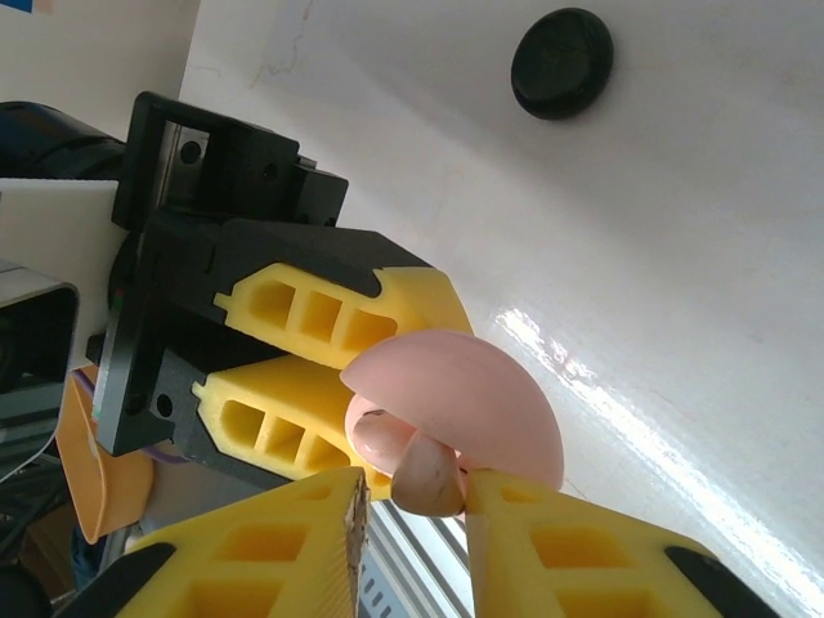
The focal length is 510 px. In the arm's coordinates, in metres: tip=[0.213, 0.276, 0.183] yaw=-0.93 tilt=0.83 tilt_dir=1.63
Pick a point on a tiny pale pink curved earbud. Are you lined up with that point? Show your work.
Tiny pale pink curved earbud: pixel (442, 406)
Where the gripper would land, going straight down: (417, 489)
Offset right in the picture: about 0.006 m
Offset up in the picture: about 0.016 m
Picture right, in the arm's axes = (cos(yaw), sin(yaw)) = (cos(-0.93), sin(-0.93)) = (0.598, -0.802)
Picture up, in the arm's axes = (-sin(yaw), cos(yaw)) = (0.802, 0.598)
Move = offset right * picture right + offset up * picture up = 0.006 * (0.598, -0.802) + 0.016 * (0.802, 0.598) = (0.016, 0.005) m
Target = tip + move = (0.213, 0.276) + (0.016, 0.005) = (0.229, 0.281) m
Distance to move = sqrt(0.016^2 + 0.005^2) = 0.017 m
Lined up (within 0.02 m)? 0.017 < 0.02, so yes
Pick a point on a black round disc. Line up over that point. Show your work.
Black round disc: pixel (561, 63)
Where the gripper would land, going straight down: (417, 489)
Offset right in the picture: about -0.049 m (as if seen from straight overhead; perspective puts the point's pixel right of the landing spot)
Offset up in the picture: about 0.140 m
Picture right, in the arm's axes = (cos(yaw), sin(yaw)) = (cos(-0.93), sin(-0.93)) = (0.598, -0.802)
Picture up, in the arm's axes = (-sin(yaw), cos(yaw)) = (0.802, 0.598)
Move = offset right * picture right + offset up * picture up = -0.049 * (0.598, -0.802) + 0.140 * (0.802, 0.598) = (0.083, 0.123) m
Target = tip + move = (0.213, 0.276) + (0.083, 0.123) = (0.296, 0.399) m
Distance to move = sqrt(0.083^2 + 0.123^2) = 0.148 m
Already lined up (within 0.02 m)? 0.148 >= 0.02, so no
